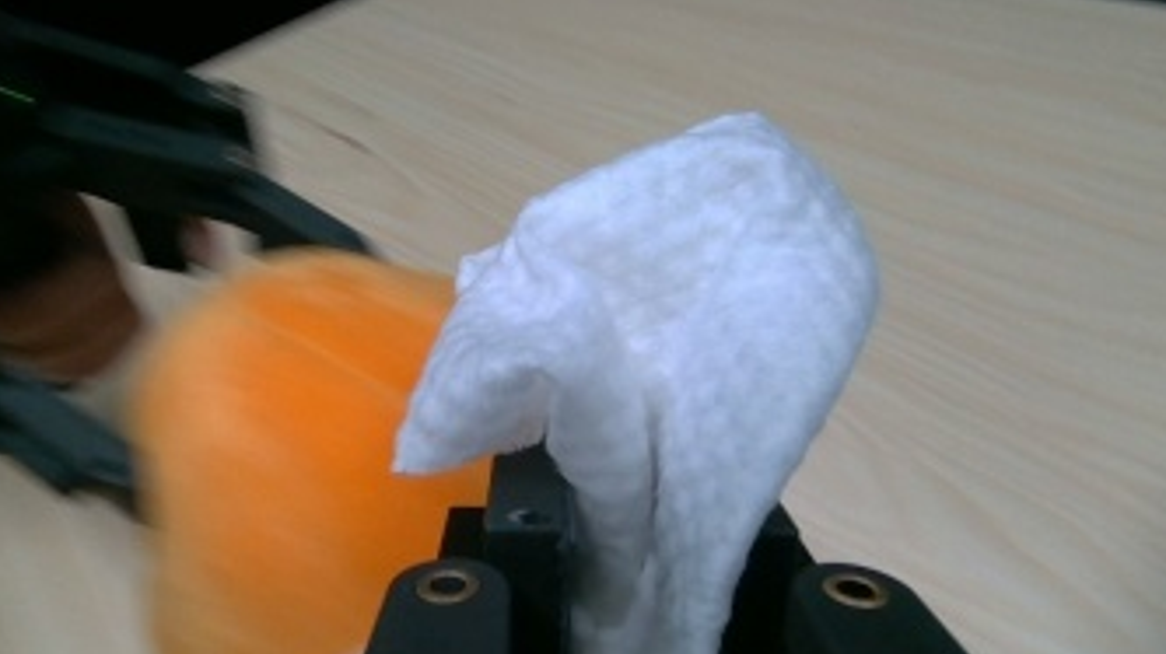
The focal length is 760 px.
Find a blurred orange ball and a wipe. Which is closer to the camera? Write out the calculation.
Blurred orange ball: at (264, 463), depth ≈ 10.3 cm
Wipe: at (667, 375), depth ≈ 8.2 cm
Comparison: 8.2 < 10.3
Closer to the camera: wipe
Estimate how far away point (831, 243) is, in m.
0.08
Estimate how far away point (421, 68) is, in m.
0.46
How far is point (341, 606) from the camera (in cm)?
9.8
